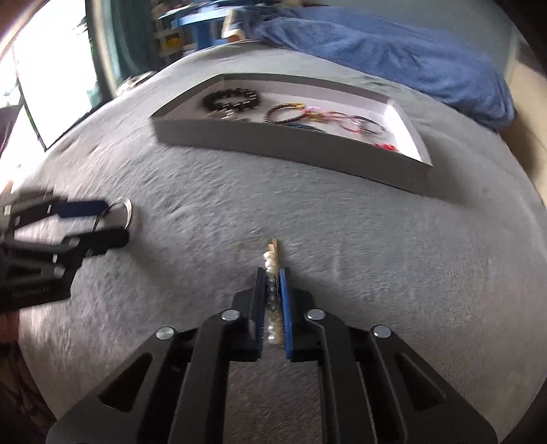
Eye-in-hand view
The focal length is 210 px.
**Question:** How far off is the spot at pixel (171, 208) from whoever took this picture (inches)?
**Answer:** Roughly 6.1 inches.

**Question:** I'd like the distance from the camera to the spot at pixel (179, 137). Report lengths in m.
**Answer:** Roughly 0.196 metres.

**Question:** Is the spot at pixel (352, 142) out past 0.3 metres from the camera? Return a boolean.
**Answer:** False

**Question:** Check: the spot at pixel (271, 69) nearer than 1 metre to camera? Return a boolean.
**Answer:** True

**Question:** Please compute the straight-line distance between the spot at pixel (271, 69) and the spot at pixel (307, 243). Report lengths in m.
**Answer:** Roughly 0.502 metres.

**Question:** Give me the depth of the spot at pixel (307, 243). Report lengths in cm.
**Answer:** Roughly 14.0 centimetres.

